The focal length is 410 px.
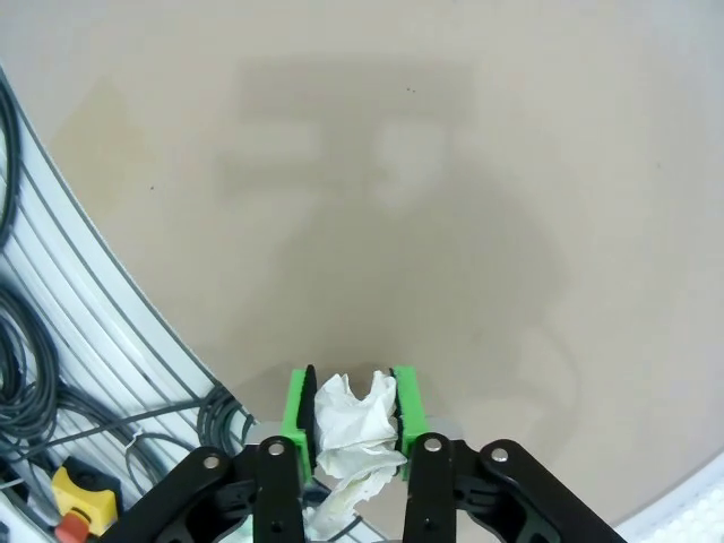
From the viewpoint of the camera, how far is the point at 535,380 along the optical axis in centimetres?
16.5

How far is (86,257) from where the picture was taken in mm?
292

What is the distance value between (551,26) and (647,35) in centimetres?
4.5

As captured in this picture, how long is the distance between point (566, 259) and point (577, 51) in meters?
0.08

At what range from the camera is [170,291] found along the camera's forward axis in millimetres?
151

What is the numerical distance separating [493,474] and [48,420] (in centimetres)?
46.0

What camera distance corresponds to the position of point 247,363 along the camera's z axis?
162 mm

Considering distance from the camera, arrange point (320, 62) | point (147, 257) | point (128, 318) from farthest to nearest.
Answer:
point (128, 318) > point (147, 257) > point (320, 62)

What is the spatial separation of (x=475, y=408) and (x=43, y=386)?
41.1 centimetres

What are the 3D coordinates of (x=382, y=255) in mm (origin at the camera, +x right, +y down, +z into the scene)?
(7, -10, 145)

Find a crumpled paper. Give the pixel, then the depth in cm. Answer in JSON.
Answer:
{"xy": [353, 421], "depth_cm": 12.3}

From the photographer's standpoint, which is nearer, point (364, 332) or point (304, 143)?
point (304, 143)

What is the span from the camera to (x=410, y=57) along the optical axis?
0.395 ft

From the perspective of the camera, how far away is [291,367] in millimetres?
163

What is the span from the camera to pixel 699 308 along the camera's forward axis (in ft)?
0.50

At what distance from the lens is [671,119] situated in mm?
122

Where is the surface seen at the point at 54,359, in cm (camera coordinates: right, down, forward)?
(-31.0, 7.6, 32.6)

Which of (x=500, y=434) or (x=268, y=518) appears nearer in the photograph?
(x=268, y=518)
